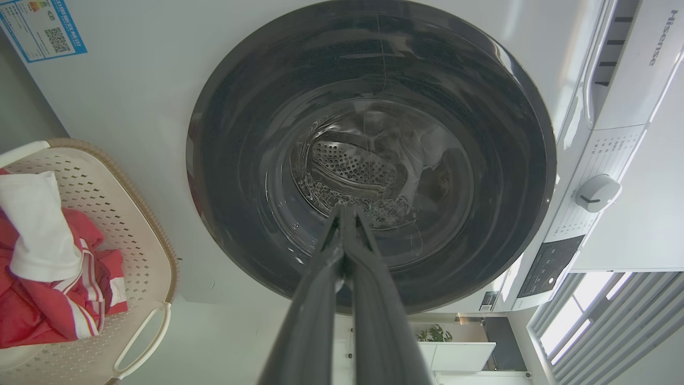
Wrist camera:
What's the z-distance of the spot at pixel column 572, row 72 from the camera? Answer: In camera coordinates, the spot at pixel column 572, row 72 has a depth of 27.9 cm.
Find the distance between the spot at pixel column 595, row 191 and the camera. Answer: The distance from the camera to the spot at pixel column 595, row 191 is 36.6 cm.
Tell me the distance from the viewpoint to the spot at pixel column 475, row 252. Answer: From the lens, the spot at pixel column 475, row 252 is about 39.2 cm away.
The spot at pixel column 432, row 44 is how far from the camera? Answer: From the lens, the spot at pixel column 432, row 44 is about 25.5 cm away.
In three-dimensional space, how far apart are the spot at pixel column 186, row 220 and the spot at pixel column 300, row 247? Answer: The straight-line distance between the spot at pixel column 186, row 220 and the spot at pixel column 300, row 247 is 20.3 cm.
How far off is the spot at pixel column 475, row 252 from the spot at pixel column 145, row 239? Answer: A string stretched from the spot at pixel column 145, row 239 to the spot at pixel column 475, row 252 would measure 51.5 cm.
